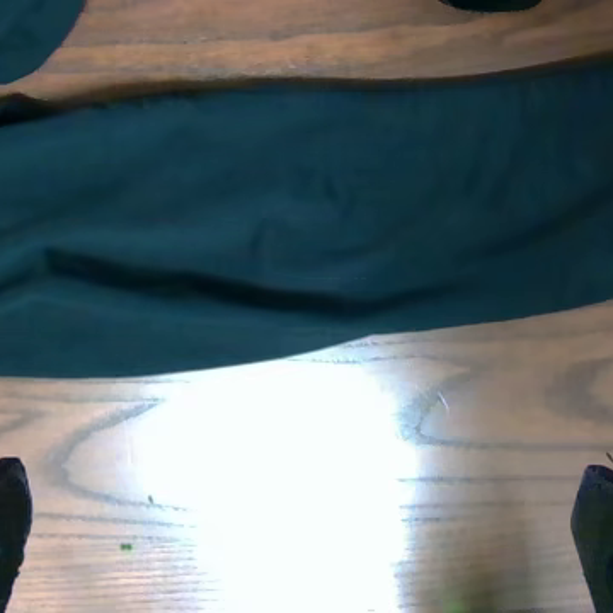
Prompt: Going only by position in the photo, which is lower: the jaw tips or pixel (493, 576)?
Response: pixel (493, 576)

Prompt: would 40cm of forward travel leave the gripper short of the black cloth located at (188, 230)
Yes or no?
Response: no

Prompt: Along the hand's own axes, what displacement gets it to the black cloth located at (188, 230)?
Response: left: 6.8cm, down: 2.4cm, forward: 23.8cm

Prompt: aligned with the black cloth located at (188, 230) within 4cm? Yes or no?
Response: no

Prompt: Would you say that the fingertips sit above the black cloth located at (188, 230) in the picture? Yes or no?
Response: no

